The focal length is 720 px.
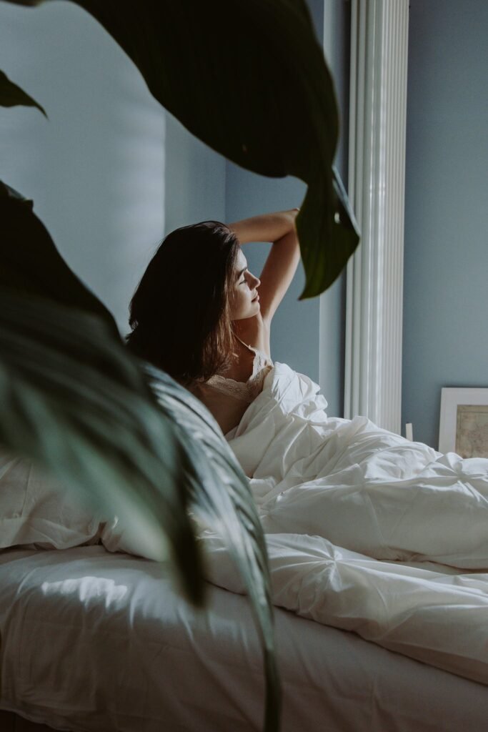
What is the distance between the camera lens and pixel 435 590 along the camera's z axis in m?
1.05

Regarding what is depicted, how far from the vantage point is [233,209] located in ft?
10.6

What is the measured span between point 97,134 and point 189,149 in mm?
725

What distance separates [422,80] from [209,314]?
2515 mm

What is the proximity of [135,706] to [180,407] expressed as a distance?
37.7 inches

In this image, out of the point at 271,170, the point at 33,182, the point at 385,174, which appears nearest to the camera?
the point at 271,170

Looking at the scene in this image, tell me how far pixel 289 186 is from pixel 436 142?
1096 millimetres

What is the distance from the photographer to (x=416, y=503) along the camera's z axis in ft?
4.18

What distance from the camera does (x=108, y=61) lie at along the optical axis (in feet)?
7.34

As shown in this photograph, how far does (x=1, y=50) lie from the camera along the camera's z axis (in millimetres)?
1737

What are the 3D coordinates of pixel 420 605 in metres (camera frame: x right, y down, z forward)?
(0.25, 0.34, 1.03)

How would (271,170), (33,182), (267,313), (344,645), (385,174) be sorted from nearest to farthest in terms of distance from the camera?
(271,170)
(344,645)
(33,182)
(267,313)
(385,174)

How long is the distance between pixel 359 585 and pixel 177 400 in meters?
0.88

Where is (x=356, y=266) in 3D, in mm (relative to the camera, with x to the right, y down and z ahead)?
(518, -454, 3309)

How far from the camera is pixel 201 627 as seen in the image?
1.06m

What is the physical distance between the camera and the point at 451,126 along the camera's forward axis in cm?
376

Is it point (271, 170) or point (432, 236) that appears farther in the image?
point (432, 236)

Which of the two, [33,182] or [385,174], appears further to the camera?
[385,174]

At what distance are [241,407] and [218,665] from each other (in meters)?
1.03

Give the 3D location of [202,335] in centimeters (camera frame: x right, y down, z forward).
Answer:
(-11, -8, 195)

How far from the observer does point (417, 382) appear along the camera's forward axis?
12.5 feet

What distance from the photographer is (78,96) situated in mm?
2096
